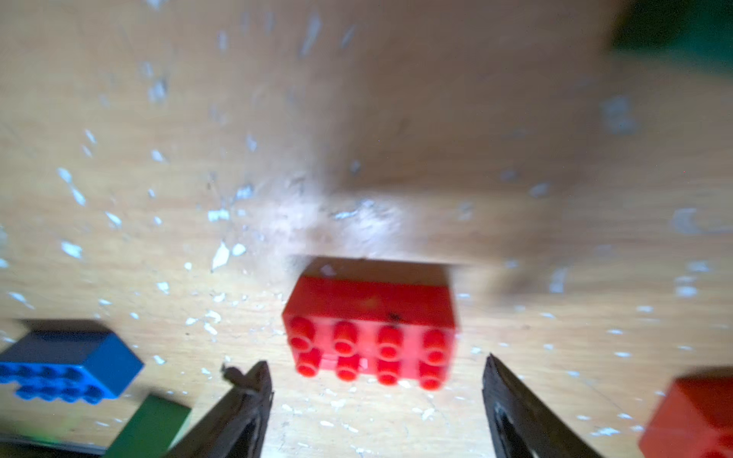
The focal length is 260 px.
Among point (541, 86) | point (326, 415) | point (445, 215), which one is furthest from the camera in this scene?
point (326, 415)

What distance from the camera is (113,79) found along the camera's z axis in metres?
0.075

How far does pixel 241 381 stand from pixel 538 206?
10.9cm

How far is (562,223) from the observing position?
0.083m

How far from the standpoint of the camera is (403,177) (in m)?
0.081

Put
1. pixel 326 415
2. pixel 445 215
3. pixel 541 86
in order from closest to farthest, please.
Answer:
pixel 541 86, pixel 445 215, pixel 326 415

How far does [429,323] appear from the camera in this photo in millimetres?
89

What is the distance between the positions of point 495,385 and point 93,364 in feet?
0.644

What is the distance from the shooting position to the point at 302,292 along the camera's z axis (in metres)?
0.100

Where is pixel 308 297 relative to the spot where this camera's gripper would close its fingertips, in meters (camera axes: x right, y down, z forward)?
(-0.024, -0.026, 0.002)

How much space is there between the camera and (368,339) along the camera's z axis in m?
0.093

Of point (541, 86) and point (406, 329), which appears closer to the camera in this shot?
point (541, 86)

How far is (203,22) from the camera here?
0.215ft

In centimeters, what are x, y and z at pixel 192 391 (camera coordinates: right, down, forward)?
(-12.0, 10.3, 17.3)

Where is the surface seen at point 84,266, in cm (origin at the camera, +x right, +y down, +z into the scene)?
(-13.4, 1.7, 11.9)

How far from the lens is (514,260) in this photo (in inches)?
3.61

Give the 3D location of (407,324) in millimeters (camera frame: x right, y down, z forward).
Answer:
(13, 31, 88)

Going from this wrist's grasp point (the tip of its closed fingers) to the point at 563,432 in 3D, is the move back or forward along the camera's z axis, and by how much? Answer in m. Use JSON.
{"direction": "back", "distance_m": 0.033}

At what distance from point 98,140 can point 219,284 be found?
2.49 inches

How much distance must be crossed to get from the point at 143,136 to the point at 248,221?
0.132 ft

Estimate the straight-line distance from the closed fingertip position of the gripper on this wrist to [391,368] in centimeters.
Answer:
0.8

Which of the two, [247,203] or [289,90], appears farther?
[247,203]

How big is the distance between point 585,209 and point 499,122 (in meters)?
0.039

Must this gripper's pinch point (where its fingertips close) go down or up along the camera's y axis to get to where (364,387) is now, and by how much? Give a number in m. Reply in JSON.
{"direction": "down", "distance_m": 0.035}

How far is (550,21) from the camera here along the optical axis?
58 millimetres

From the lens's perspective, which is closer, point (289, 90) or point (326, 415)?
point (289, 90)

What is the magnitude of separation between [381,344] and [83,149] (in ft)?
0.396
